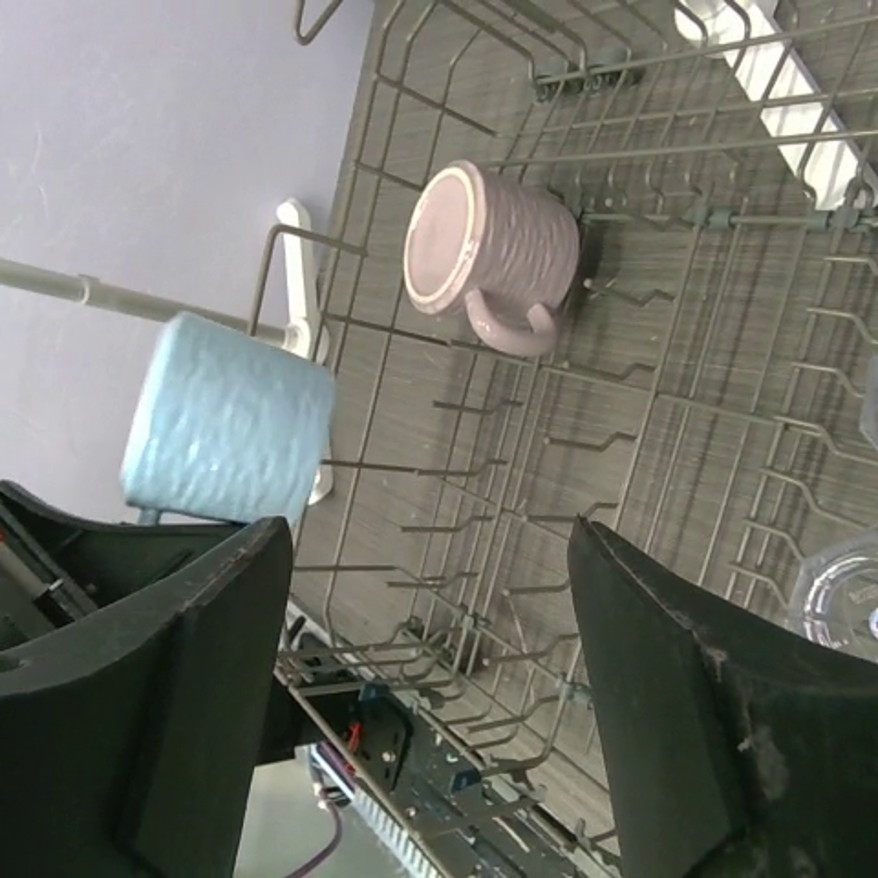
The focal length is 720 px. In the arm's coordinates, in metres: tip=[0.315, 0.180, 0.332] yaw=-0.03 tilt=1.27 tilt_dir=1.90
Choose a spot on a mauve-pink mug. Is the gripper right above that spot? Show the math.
Mauve-pink mug: at (485, 247)
Where the gripper would land: (799, 568)
Offset right in the picture ≈ -0.167 m
Offset up in the picture ≈ 0.202 m
Picture right, in the arm's axes = (cos(yaw), sin(yaw)) = (cos(-0.03), sin(-0.03)) = (1.000, -0.030)
Picture up, in the arm's axes = (-sin(yaw), cos(yaw)) = (0.030, 1.000)
Move = offset right · picture right + offset up · picture up = -0.167 · (1.000, -0.030) + 0.202 · (0.030, 1.000) = (-0.161, 0.207) m
New position = tip + move = (0.315, 0.180) + (-0.161, 0.207) = (0.154, 0.387) m
Length of the move = √((-0.161)² + 0.207²) = 0.262 m
Lined up (within 0.02 m)? 0.262 ≥ 0.02, so no
